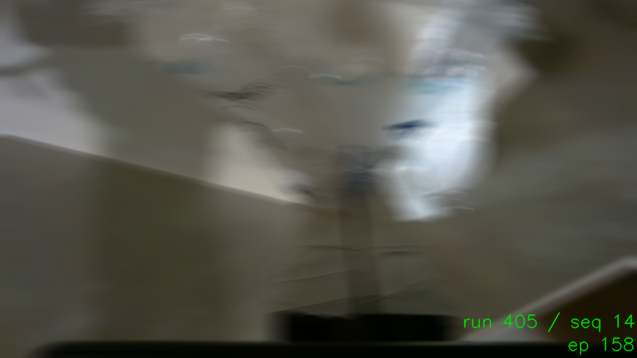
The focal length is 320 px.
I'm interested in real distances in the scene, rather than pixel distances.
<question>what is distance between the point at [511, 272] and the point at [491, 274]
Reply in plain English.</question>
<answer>Looks like 1.5 cm.</answer>
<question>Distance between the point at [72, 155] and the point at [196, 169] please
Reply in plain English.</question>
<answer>8.0 cm</answer>
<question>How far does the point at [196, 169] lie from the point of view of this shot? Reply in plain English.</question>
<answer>Around 25.7 cm.</answer>
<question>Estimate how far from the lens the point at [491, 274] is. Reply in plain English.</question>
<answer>24.2 cm or so.</answer>
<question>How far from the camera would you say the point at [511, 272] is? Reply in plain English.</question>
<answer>Roughly 23.0 cm from the viewpoint.</answer>
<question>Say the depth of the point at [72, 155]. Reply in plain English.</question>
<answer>It's about 21.1 cm away.</answer>
